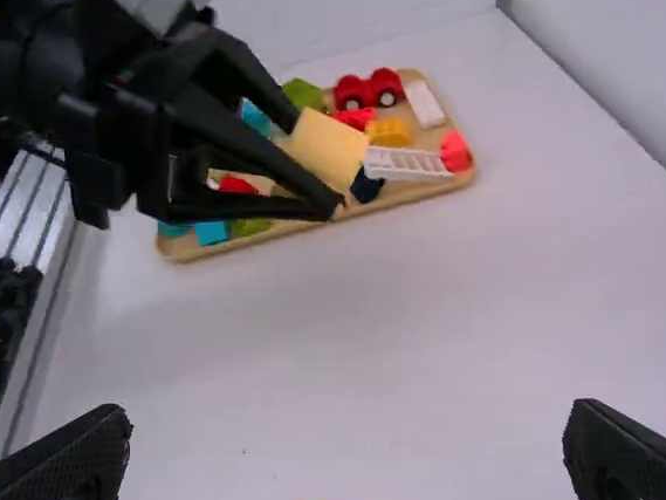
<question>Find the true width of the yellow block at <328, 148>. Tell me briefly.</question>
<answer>Maybe 3.3 cm.</answer>
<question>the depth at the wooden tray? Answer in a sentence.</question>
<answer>Its depth is about 53.0 cm.</answer>
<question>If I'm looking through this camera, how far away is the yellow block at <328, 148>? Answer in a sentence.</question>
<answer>I'd estimate 19.9 cm.</answer>
